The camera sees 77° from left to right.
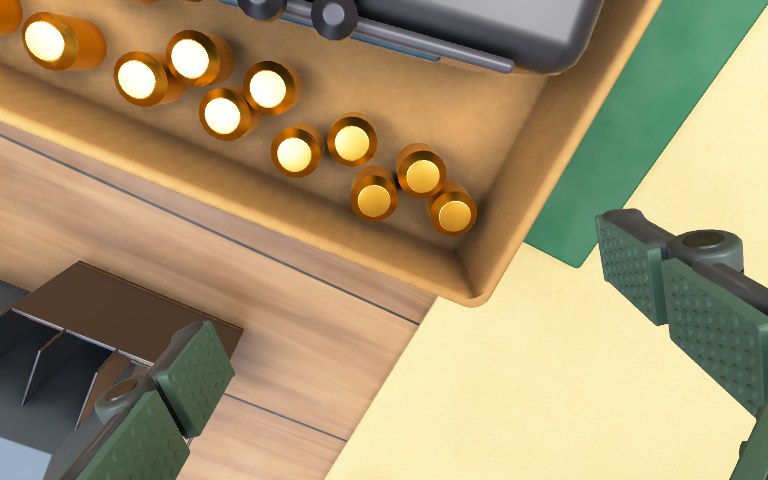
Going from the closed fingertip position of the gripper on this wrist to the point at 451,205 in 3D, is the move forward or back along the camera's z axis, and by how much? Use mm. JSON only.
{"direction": "forward", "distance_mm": 145}

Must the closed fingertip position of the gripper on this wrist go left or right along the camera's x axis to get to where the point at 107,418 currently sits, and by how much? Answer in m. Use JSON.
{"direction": "left", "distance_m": 0.085}

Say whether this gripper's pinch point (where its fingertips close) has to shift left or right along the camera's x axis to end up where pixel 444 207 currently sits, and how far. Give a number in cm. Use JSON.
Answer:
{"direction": "right", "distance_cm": 3.3}

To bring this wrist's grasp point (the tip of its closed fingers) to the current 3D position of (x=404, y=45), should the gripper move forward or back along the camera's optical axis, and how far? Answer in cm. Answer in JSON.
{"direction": "forward", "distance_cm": 2.8}

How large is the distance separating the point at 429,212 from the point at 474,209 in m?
0.030

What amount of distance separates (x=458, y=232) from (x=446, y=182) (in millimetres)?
41

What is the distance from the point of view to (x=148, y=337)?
34.2 centimetres

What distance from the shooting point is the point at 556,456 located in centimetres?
45.9

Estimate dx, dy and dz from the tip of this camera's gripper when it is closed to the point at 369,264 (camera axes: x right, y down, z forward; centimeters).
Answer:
(-1.5, -0.7, 11.2)

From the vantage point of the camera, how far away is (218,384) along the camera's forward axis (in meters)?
0.168

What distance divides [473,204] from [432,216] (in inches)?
1.12

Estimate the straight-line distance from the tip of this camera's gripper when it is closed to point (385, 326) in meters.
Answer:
0.244

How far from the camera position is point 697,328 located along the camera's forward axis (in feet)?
0.365

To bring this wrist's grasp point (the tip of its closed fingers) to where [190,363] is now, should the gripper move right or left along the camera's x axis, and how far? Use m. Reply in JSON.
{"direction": "left", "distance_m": 0.069}

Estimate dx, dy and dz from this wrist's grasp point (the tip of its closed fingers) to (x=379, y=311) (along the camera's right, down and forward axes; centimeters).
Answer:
(-1.0, 3.9, 23.3)

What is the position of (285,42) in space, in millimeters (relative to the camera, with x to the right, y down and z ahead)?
(-65, -129, 314)

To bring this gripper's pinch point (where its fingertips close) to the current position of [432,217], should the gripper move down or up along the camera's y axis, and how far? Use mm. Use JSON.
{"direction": "up", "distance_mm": 36}

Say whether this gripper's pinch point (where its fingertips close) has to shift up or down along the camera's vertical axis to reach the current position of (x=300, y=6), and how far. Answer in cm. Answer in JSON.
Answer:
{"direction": "up", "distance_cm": 11.4}

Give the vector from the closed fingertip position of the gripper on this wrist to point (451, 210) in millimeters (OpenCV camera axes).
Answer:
(38, -41, 146)

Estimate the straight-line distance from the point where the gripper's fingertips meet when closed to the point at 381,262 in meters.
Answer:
0.113
